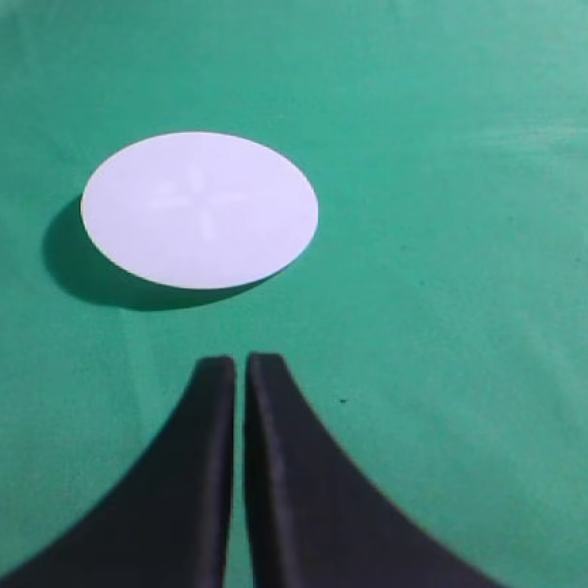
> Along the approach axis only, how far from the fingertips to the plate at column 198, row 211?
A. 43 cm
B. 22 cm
B
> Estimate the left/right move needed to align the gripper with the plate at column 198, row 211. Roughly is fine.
Left: 2 cm.
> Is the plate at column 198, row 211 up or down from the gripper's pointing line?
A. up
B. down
B
